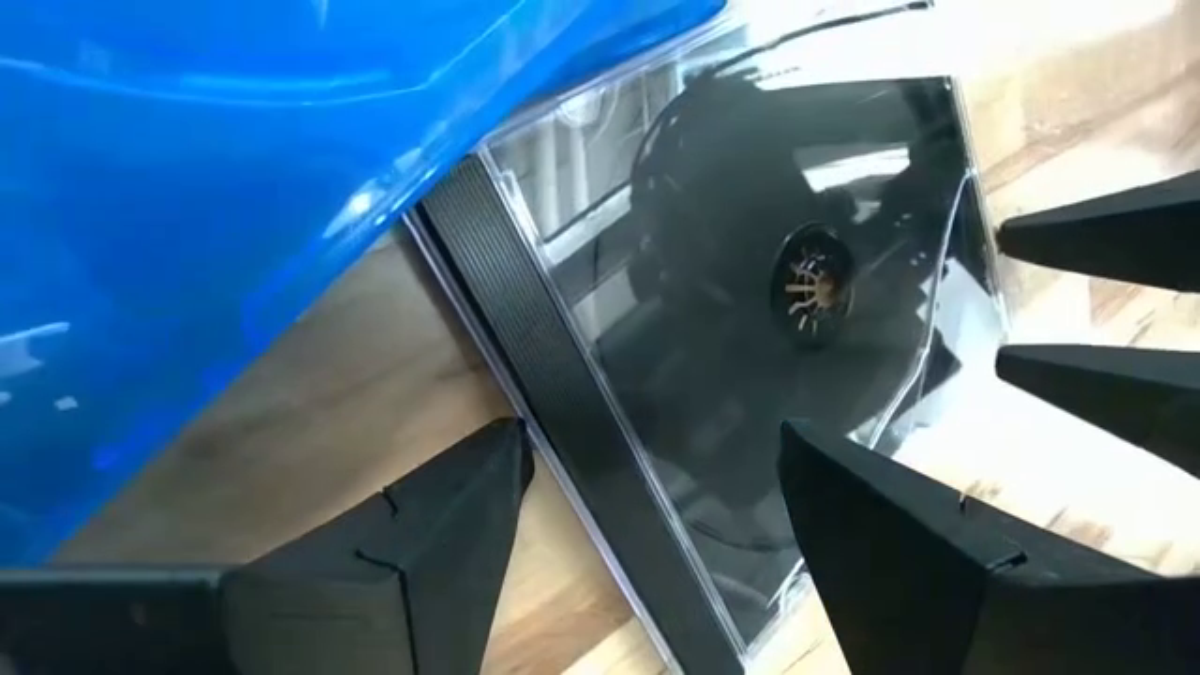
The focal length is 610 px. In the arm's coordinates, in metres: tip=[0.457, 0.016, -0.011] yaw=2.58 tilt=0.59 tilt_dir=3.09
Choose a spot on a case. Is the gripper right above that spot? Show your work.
Case: at (705, 233)
Spot straight below the gripper: (625, 435)
Gap right in the picture ≈ 0.020 m
Gap up in the picture ≈ 0.041 m
Picture right, in the arm's axes = (cos(yaw), sin(yaw)) = (cos(2.58), sin(2.58)) = (-0.846, 0.533)
Picture up, in the arm's axes = (-sin(yaw), cos(yaw)) = (-0.533, -0.846)
Move = gap right · picture right + gap up · picture up = 0.020 · (-0.846, 0.533) + 0.041 · (-0.533, -0.846) = (-0.039, -0.024) m
Goal = tip + move = (0.457, 0.016) + (-0.039, -0.024) = (0.418, -0.008) m
Distance to move = √((-0.039)² + (-0.024)²) = 0.046 m
Lined up (within 0.02 m)? 0.046 ≥ 0.02, so no
